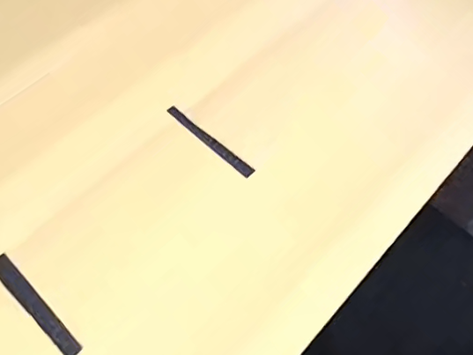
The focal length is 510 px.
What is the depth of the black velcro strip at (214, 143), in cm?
39.0
